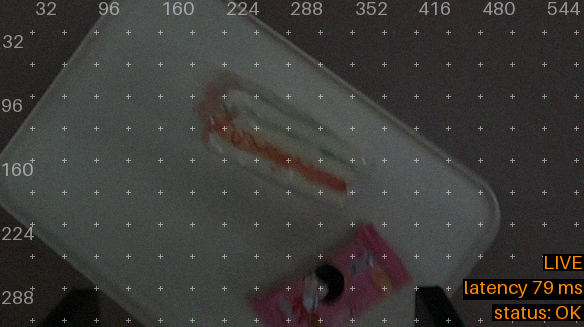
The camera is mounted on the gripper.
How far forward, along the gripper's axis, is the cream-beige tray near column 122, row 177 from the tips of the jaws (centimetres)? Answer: The approach-axis offset between the TCP and the cream-beige tray near column 122, row 177 is 31.2 cm.
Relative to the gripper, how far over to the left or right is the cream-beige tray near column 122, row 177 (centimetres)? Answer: Relative to the jaws, the side-to-side position of the cream-beige tray near column 122, row 177 is 14.5 cm to the left.
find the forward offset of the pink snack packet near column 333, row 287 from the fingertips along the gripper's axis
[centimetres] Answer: In the pointing direction, the distance still to close between the jaws and the pink snack packet near column 333, row 287 is 24.8 cm.
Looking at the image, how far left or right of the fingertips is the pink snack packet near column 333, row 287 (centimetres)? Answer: To line the gripper up with the pink snack packet near column 333, row 287, it needs to move 3.8 cm to the right.
